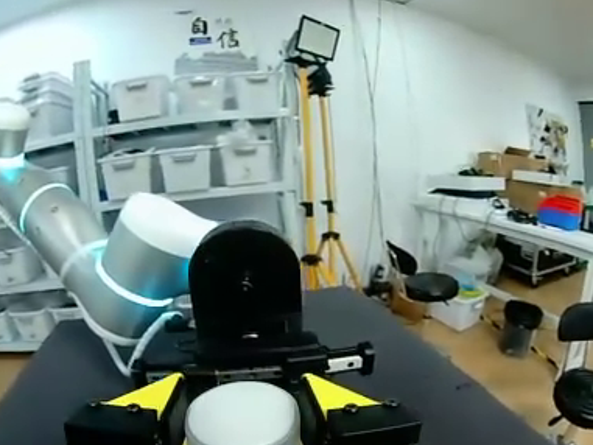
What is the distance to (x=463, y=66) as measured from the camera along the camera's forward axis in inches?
105.45

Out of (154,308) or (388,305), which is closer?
(154,308)

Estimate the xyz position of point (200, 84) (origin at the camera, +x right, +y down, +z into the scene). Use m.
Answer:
(-0.498, -0.771, 1.639)

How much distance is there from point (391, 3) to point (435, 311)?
2571 mm

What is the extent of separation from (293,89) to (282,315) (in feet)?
5.627

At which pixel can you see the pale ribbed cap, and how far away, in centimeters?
(242, 434), 7.6 centimeters

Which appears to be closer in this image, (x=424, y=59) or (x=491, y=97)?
(x=424, y=59)

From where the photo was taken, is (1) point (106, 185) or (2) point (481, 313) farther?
(2) point (481, 313)

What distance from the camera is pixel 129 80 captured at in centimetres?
144.7

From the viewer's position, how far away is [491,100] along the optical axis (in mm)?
2832

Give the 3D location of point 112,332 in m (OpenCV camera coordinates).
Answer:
(-0.197, 0.116, 0.300)

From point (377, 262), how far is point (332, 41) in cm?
171.2

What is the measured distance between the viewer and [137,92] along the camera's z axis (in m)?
1.490

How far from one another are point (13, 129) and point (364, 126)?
235.9 cm

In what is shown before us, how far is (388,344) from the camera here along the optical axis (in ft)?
1.608

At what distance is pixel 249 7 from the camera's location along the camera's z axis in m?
2.068

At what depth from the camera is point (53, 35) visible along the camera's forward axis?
1.654 m

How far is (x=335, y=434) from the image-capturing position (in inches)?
2.68
